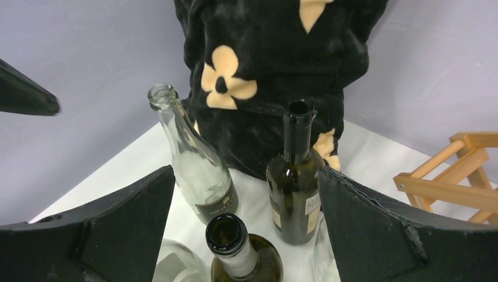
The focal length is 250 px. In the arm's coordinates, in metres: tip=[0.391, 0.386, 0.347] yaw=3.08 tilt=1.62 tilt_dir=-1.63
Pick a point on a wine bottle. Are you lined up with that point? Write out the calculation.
Wine bottle: pixel (293, 167)
Where the gripper would land if it went straight down: (262, 247)
Offset right in the picture ≈ 0.039 m
Offset up in the picture ≈ 0.086 m
Picture right, in the arm's axes = (cos(yaw), sin(yaw)) = (cos(3.08), sin(3.08)) = (-0.998, 0.062)
Picture up, in the arm's axes = (-sin(yaw), cos(yaw)) = (-0.062, -0.998)
Move = offset right · picture right + offset up · picture up = 0.039 · (-0.998, 0.062) + 0.086 · (-0.062, -0.998) = (-0.044, -0.083) m
New position = tip + move = (0.391, 0.386) + (-0.044, -0.083) = (0.347, 0.303) m
Distance to move = √((-0.044)² + (-0.083)²) = 0.094 m
Lined up (within 0.02 m)? 0.094 ≥ 0.02, so no
